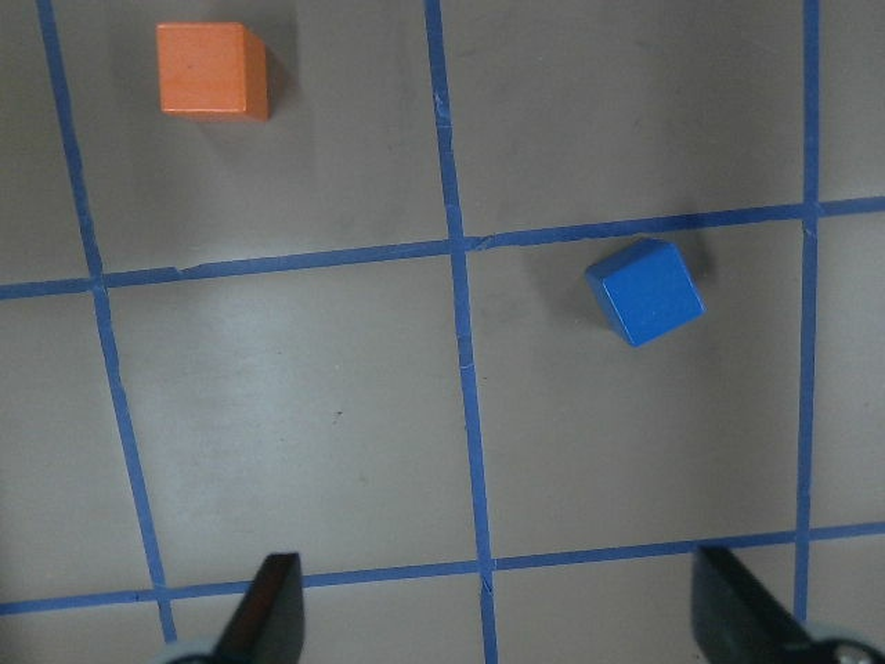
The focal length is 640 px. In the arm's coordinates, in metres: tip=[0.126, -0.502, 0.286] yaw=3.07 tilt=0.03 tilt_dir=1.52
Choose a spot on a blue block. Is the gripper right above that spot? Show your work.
Blue block: pixel (646, 293)
Spot straight below the gripper: (463, 356)
Gap right in the image ≈ 0.109 m
Gap up in the image ≈ 0.045 m
Image right, in the arm's axes = (cos(yaw), sin(yaw)) = (cos(3.07), sin(3.07)) = (-0.997, 0.072)
Image up, in the arm's axes = (-sin(yaw), cos(yaw)) = (-0.072, -0.997)
Move = gap right × image right + gap up × image up = 0.109 × (-0.997, 0.072) + 0.045 × (-0.072, -0.997) = (-0.112, -0.037) m
New position = tip + move = (0.126, -0.502) + (-0.112, -0.037) = (0.014, -0.539) m
Length of the move = √((-0.112)² + (-0.037)²) = 0.118 m
Lined up (within 0.02 m)? 0.118 ≥ 0.02, so no
